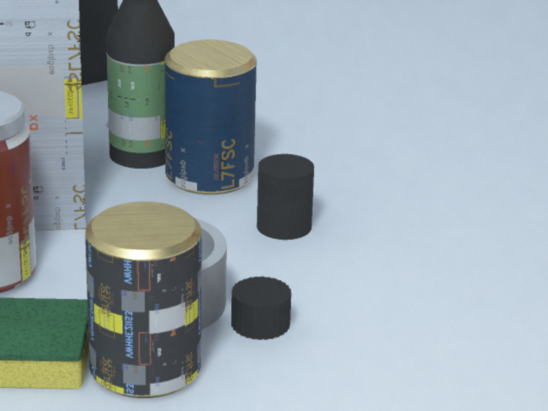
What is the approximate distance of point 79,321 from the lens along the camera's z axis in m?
1.033

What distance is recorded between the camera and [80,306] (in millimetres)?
1051

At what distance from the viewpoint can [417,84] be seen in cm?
148.3

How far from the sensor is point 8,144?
106.8 cm

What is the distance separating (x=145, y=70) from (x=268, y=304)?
11.32 inches

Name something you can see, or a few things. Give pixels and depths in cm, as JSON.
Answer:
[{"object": "cylinder", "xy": [285, 196], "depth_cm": 118.2}]

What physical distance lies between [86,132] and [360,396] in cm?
45.8

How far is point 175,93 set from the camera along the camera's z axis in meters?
1.232

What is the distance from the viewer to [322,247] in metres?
1.192

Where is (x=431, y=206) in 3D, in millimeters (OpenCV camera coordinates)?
(128, 1, 1257)

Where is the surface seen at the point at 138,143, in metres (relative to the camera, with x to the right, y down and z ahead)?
(-0.114, -0.052, 1.293)

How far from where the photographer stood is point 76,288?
112.5cm

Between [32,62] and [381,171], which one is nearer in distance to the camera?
[32,62]

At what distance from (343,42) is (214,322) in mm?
557

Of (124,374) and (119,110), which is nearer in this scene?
(124,374)

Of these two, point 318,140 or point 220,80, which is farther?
point 318,140

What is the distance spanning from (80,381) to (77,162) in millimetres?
227

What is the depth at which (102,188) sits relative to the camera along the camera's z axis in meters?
1.269
